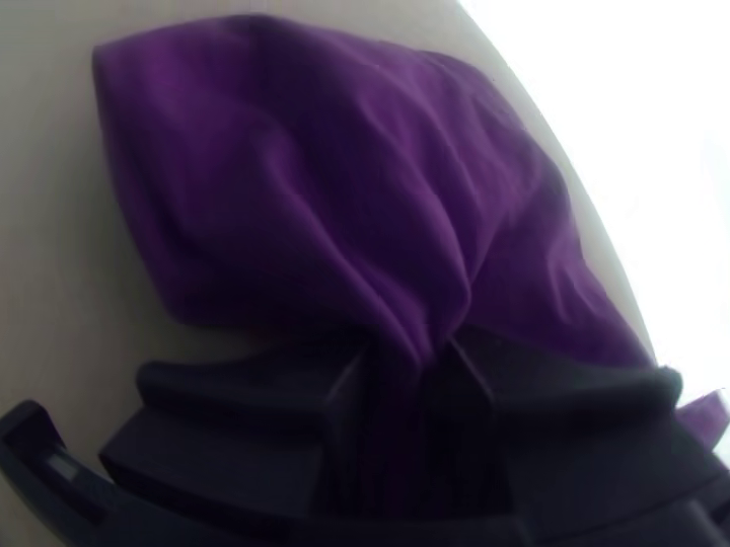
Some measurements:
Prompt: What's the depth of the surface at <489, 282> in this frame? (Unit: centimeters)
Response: 10.8 cm

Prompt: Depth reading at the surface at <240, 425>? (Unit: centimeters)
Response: 4.4 cm

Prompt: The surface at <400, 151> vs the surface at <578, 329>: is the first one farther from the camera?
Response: No

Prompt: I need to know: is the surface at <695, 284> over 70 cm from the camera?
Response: No

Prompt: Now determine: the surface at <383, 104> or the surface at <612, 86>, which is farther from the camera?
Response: The surface at <612, 86>

